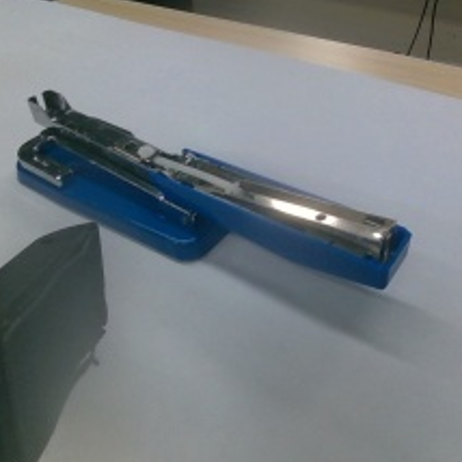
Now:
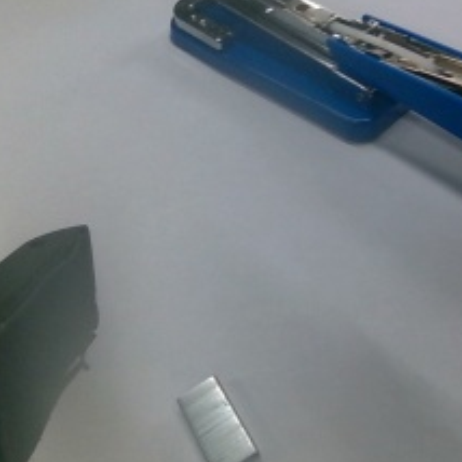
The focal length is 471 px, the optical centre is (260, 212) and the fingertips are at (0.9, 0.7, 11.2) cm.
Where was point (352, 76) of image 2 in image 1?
[176, 202]
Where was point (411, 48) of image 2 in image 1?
[221, 175]
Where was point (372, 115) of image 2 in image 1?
[196, 236]
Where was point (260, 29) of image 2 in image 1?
[95, 166]
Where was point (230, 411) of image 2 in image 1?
out of view
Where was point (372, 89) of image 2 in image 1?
[194, 213]
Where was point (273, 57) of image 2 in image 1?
[109, 189]
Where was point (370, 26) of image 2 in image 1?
[188, 159]
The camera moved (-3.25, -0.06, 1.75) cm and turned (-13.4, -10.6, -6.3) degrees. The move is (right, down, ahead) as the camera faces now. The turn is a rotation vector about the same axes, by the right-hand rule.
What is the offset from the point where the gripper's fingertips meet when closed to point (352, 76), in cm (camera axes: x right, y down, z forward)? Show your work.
Match in image 1: (176, 202)
Lens distortion: small
With the camera's turn undone = (176, 202) rotated by (13.4, 10.6, 6.3) degrees = (271, 85)
Parallax in x = 271 - 352 = -81 px
Pixels from centre = 271 - 260 = 11 px
Depth = (focal length · move right - pixels from centre · move ahead) / parallax = (471 · (-3.25) - 11 · 1.75) / (-81) = (-1530.75 - 19.25) / (-81) = -1550 / (-81) = 19.1 cm
Right of the camera = (x - centre x) · depth / focal length = (352 - 260) · 19.1 / 471 = 3.7 cm
Down from the camera = (y - centre y) · depth / focal length = (76 - 212) · 19.1 / 471 = -5.5 cm
From the fingertips = (right, down, depth) - fingertips = (3.7, -5.5, 19.1) - (0.9, 0.7, 11.2) = (2.8, -6.2, 7.9) cm
Between the fingers? no
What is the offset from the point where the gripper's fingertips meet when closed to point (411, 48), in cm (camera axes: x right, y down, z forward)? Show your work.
Match in image 1: (221, 175)
Lens distortion: small
With the camera's turn undone = (221, 175) rotated by (13.4, 10.6, 6.3) degrees = (320, 60)
Parallax in x = 320 - 411 = -91 px
Pixels from centre = 320 - 260 = 60 px
Depth = (focal length · move right - pixels from centre · move ahead) / parallax = (471 · (-3.25) - 60 · 1.75) / (-91) = (-1530.75 - 105) / (-91) = -1635.75 / (-91) = 18.0 cm
Right of the camera = (x - centre x) · depth / focal length = (411 - 260) · 18.0 / 471 = 5.8 cm
Down from the camera = (y - centre y) · depth / focal length = (48 - 212) · 18.0 / 471 = -6.3 cm
From the fingertips = (right, down, depth) - fingertips = (5.8, -6.3, 18.0) - (0.9, 0.7, 11.2) = (4.9, -7.0, 6.8) cm
Between the fingers? no
